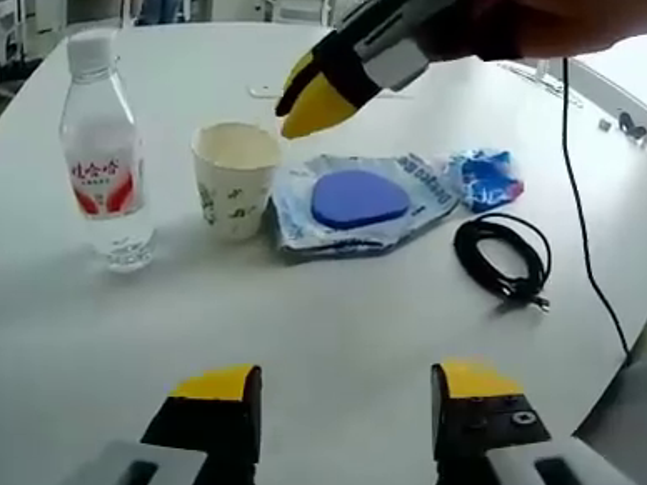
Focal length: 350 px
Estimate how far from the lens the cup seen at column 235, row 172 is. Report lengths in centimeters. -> 23.5 centimeters
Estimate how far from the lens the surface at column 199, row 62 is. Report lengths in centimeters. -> 59.5 centimeters
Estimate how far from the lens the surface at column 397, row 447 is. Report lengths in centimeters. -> 19.2 centimeters
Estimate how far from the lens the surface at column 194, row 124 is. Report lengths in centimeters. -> 41.8 centimeters
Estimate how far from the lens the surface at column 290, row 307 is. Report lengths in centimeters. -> 25.7 centimeters
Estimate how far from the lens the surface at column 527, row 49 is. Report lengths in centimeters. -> 16.6 centimeters
